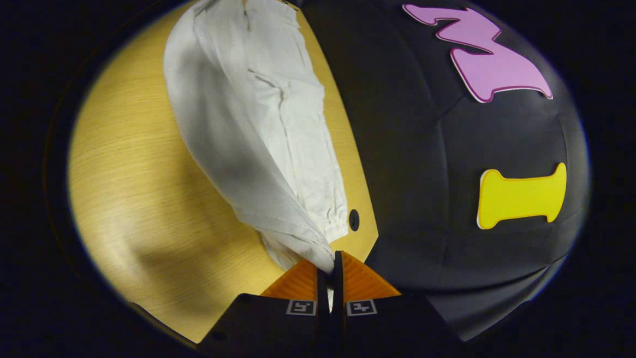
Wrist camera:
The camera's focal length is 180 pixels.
### Please tell me the depth of the spot at (400, 195) as seen from the camera.
A: 0.92 m
B: 0.20 m
C: 0.43 m
C

### Please tell me the depth of the spot at (267, 81) as seen from the camera.
A: 0.10 m
B: 0.21 m
B

### Please tell me the depth of the spot at (210, 289) as seen from the camera.
A: 0.11 m
B: 0.07 m
C: 0.19 m
A

### Please tell me the depth of the spot at (375, 147) as seen from the camera.
A: 0.72 m
B: 0.43 m
B

### Please tell me the depth of the spot at (344, 176) as seen from the camera.
A: 0.37 m
B: 0.24 m
A

### Please tell me the depth of the spot at (216, 276) as seen from the camera.
A: 0.13 m
B: 0.07 m
A

### Estimate how far the spot at (216, 276) lies from the spot at (375, 147) in the physical scene.
A: 0.44 m
B: 0.63 m
C: 0.91 m
D: 1.30 m
A

